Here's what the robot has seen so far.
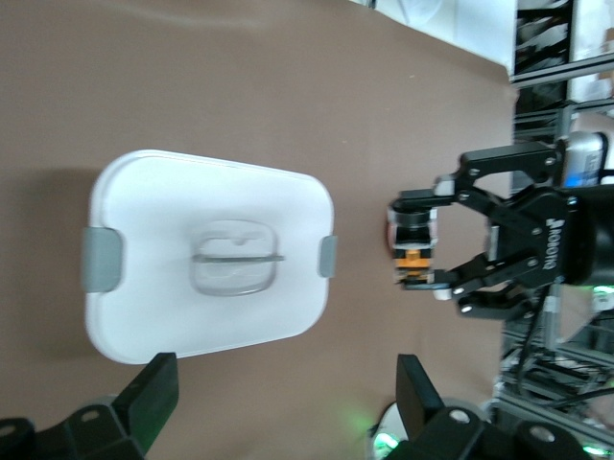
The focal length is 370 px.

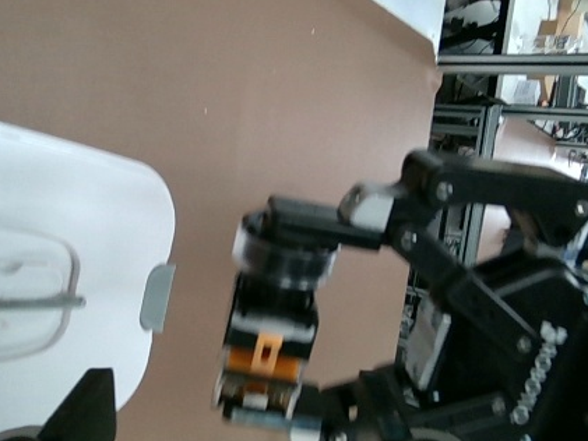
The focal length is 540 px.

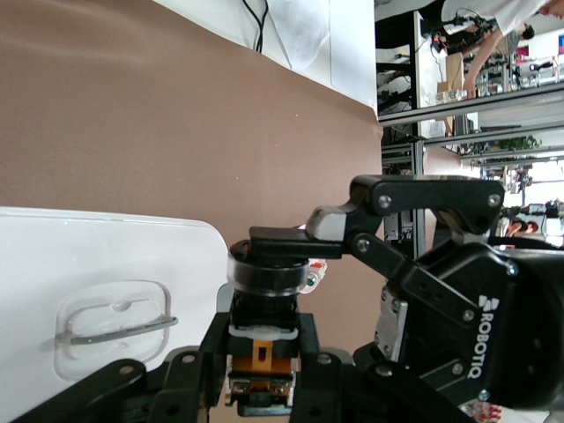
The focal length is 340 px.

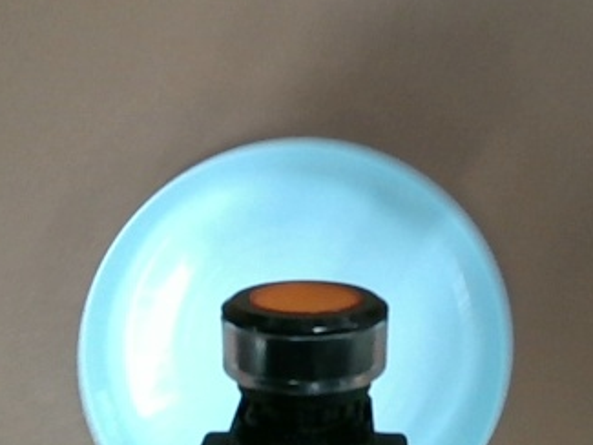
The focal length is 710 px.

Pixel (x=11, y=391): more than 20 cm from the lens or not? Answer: yep
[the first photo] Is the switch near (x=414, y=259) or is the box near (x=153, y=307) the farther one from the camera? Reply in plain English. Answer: The box, by depth.
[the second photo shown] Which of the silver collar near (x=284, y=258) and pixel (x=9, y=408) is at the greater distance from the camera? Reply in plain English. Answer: That would be pixel (x=9, y=408).
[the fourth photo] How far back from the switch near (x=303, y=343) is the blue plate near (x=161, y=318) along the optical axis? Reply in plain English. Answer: 17.6 cm farther.
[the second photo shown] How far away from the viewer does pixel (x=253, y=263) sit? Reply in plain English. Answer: It's roughly 18.8 cm from the lens.
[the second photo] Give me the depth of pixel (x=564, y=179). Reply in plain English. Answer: That's 19.3 cm.
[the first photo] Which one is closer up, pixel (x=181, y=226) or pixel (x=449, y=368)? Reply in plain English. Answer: I'd say pixel (x=181, y=226).
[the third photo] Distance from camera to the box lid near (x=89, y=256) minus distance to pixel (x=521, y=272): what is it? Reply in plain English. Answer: The gap is 18.1 cm.
